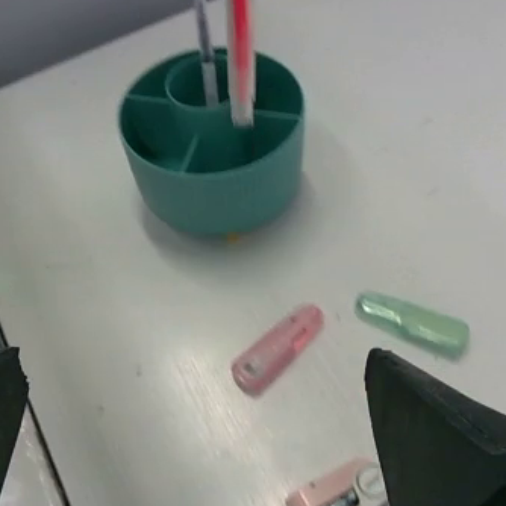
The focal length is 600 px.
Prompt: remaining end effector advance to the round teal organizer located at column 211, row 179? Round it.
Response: Approximately 26 cm.

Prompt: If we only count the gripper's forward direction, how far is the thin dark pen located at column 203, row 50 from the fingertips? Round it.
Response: Approximately 35 cm.

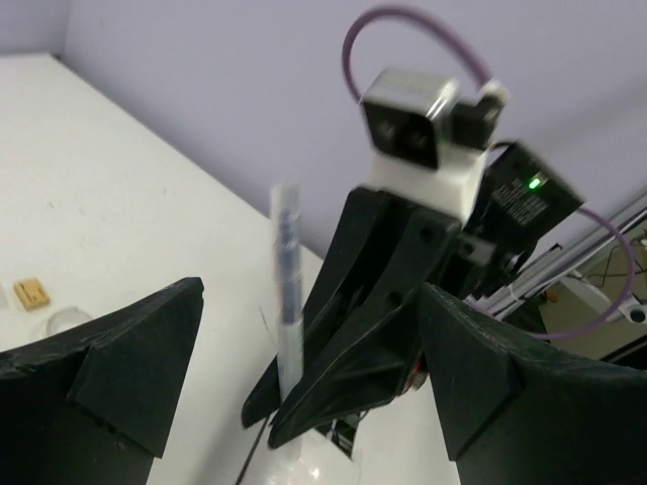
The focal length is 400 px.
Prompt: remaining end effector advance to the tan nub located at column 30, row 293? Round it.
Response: Approximately 15 cm.

